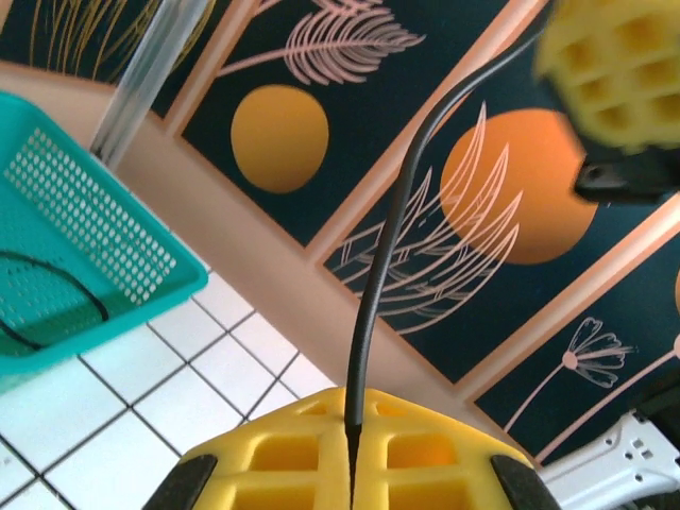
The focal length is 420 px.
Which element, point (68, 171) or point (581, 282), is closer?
point (68, 171)

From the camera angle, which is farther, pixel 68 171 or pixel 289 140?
pixel 289 140

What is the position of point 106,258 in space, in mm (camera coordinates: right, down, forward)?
(-289, 2, 521)

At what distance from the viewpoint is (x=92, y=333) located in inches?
13.48

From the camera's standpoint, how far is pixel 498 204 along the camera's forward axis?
2.098ft

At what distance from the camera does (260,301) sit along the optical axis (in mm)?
789

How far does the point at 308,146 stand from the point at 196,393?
0.420 meters

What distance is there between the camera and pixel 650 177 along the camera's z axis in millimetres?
141

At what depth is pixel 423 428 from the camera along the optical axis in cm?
7.3

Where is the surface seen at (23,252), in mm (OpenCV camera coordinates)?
(-362, -6, 480)

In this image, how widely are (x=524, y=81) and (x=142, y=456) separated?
662mm

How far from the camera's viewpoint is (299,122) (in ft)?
2.284

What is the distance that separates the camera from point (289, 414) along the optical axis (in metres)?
0.078

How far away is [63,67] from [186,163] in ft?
0.744

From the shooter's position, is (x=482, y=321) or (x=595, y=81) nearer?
(x=595, y=81)

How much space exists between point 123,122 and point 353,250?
479mm

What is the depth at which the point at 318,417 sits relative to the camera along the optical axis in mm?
78

